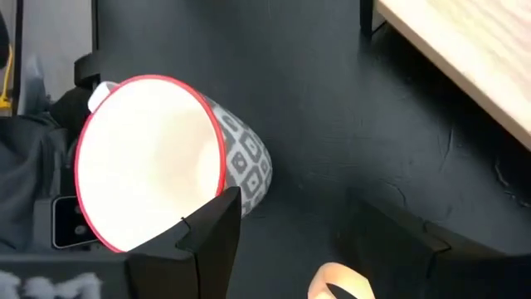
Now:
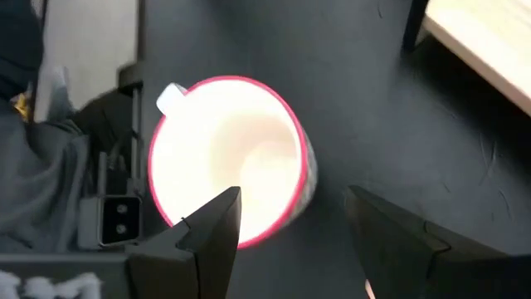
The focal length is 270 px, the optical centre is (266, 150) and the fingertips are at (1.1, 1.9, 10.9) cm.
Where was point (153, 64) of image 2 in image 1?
[109, 55]
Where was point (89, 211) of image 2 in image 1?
[42, 213]
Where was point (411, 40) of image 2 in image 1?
[367, 23]
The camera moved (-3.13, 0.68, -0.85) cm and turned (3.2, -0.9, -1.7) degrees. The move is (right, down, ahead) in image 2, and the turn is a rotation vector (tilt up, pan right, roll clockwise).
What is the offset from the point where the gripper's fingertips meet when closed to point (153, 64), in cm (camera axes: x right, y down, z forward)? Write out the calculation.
Match in image 1: (109, 55)
Lens distortion: small
Without the rotation = (109, 55) rotated by (-3.2, 0.9, 1.7) degrees = (120, 68)
Shift in x = 120 - 153 = -33 px
Pixels from centre = 120 - 266 = -146 px
Depth = (focal length * move right - pixels from centre * move ahead) / shift = (270 * (-3.13) - (-146) * (-0.85)) / (-33) = (-845.1 - 124.1) / (-33) = -969.2 / (-33) = 29.4 cm
Right of the camera ≈ -12.5 cm
Down from the camera ≈ -9.5 cm
Offset = (right, down, depth) - fingertips = (-12.5, -9.5, 29.4) - (1.1, 1.9, 10.9) = (-13.6, -11.4, 18.5) cm
Between the fingers? no
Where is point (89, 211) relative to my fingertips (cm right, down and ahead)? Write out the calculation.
Match in image 1: (42, 213)
Lens distortion: small
Without the rotation = (42, 213) rotated by (-3.2, 0.9, 1.7) degrees = (44, 222)
Shift in x = 44 - 89 = -45 px
Pixels from centre = 44 - 266 = -222 px
Depth = (focal length * move right - pixels from centre * move ahead) / shift = (270 * (-3.13) - (-222) * (-0.85)) / (-45) = (-845.1 - 188.7) / (-45) = -1033.8 / (-45) = 23.0 cm
Right of the camera ≈ -15.4 cm
Down from the camera ≈ 5.2 cm
Offset = (right, down, depth) - fingertips = (-15.4, 5.2, 23.0) - (1.1, 1.9, 10.9) = (-16.5, 3.3, 12.1) cm
Between the fingers? no
